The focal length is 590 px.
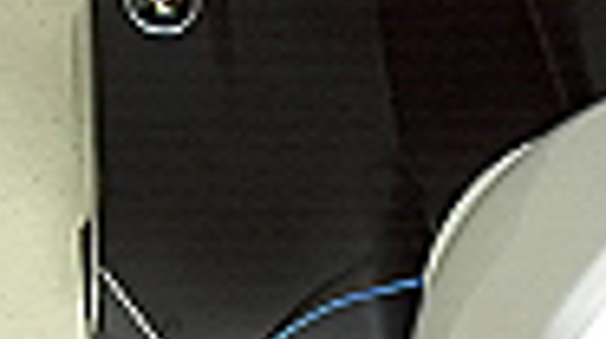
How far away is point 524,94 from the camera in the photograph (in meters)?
0.53

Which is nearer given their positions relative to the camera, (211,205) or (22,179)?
(211,205)

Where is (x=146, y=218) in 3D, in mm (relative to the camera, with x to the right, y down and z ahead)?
(-105, 33, 401)

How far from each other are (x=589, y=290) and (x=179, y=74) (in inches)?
13.13

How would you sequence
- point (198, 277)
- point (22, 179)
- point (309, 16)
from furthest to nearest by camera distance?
point (22, 179), point (309, 16), point (198, 277)

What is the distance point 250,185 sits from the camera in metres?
0.42

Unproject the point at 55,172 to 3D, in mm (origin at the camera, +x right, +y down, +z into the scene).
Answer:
(-287, 4, 692)

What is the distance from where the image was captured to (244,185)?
16.51 inches

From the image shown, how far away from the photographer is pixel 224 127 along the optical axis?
0.43 metres

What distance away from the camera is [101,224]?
15.57 inches

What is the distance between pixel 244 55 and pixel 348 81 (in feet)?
0.27

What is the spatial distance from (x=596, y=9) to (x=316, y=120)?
299mm

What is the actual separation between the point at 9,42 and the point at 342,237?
0.51 metres

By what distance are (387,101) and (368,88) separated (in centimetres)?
1.8

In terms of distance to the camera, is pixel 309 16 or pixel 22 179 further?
pixel 22 179

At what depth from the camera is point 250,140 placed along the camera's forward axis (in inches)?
16.91

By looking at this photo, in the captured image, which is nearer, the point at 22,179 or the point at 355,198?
the point at 355,198

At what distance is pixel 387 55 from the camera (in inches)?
20.22

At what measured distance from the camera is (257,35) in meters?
0.45

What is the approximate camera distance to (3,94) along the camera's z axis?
0.69 m

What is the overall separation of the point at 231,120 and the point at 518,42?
11.58 inches

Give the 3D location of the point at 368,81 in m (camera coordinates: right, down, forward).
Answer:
(0.051, -0.068, 0.457)

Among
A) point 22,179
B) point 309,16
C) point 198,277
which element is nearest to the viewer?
point 198,277
